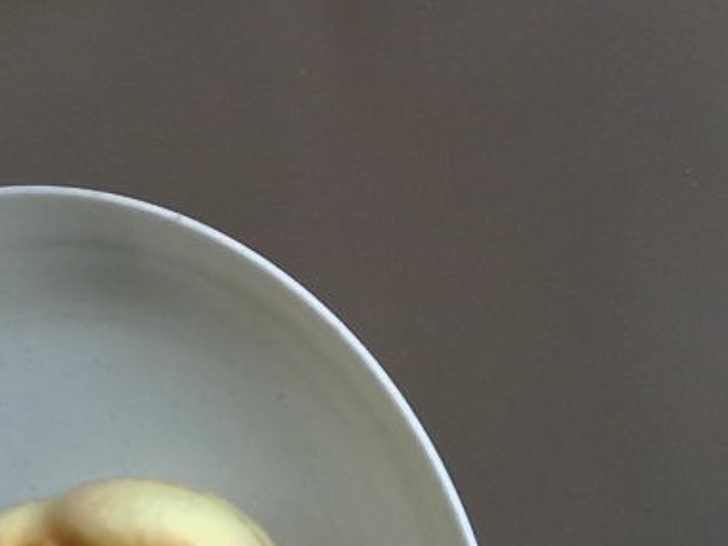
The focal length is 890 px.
1. Distance of the spot at (704, 497) from the lens? I need it in cm.
32.4 cm.
2. I need the actual distance from the spot at (545, 301) to the spot at (355, 112), not the on-screen one. I need it in cm.
11.4 cm.
3. From the camera, how far is the spot at (219, 135)? I need it in cm.
39.8 cm.
4. Depth to the spot at (516, 305), please. I need it in cm.
35.3 cm.
5. What's the distance to the spot at (441, 232) from the camera position? I need it in cm.
36.5 cm.
6. At what distance from the camera does the spot at (545, 301) appear? I need it in cm.
35.0 cm.
